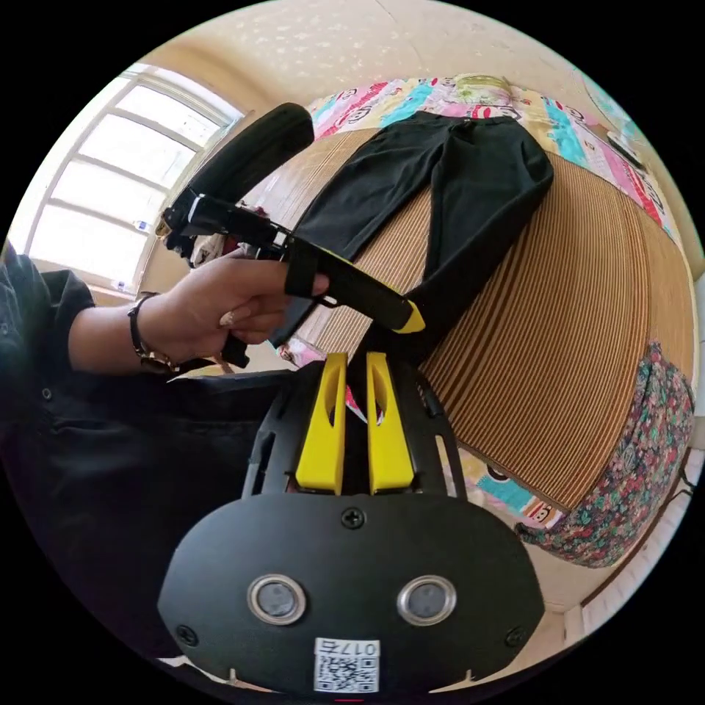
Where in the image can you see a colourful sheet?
(440, 92)

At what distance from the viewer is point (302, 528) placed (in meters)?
0.041

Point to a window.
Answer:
[117,184]
